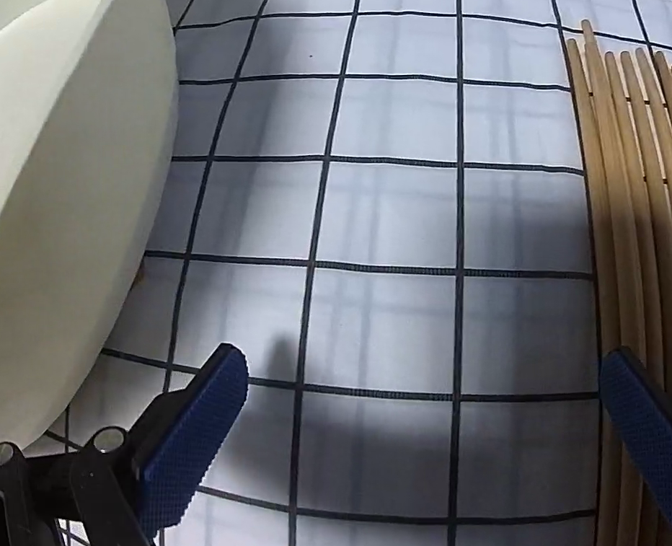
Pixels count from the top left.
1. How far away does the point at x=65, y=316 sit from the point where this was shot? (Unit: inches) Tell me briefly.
The point at x=65, y=316 appears at a camera distance of 4.2 inches.
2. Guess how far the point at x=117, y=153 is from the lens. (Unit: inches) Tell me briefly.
From the viewpoint of this photo, the point at x=117, y=153 is 4.3 inches away.
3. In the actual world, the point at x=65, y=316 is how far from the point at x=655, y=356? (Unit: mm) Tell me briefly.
The real-world distance between the point at x=65, y=316 and the point at x=655, y=356 is approximately 177 millimetres.
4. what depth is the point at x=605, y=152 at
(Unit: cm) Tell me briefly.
From where the picture was taken, the point at x=605, y=152 is about 13.6 centimetres away.
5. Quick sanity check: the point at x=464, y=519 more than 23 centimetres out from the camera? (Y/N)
N
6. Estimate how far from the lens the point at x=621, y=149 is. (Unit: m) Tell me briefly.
The range from the camera to the point at x=621, y=149 is 0.135 metres.
